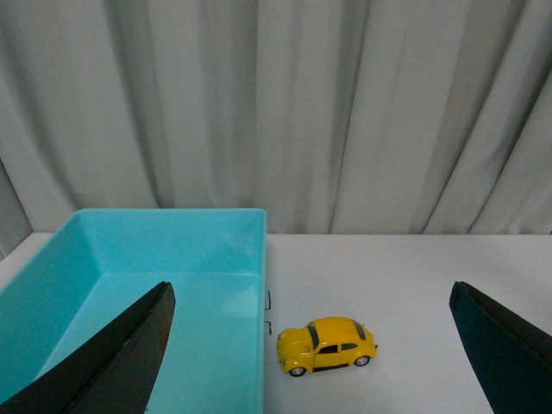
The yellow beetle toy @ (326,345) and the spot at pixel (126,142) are 0.36 m apart.
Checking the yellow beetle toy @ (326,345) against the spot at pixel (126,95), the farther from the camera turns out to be the spot at pixel (126,95).
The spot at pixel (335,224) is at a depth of 0.56 m.
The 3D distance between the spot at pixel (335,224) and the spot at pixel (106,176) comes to 0.36 m.
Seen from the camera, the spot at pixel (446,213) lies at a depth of 0.55 m.
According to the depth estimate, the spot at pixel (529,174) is 0.50 m from the camera.
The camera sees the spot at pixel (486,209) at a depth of 0.55 m.
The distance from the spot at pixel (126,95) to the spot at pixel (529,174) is 0.57 m.
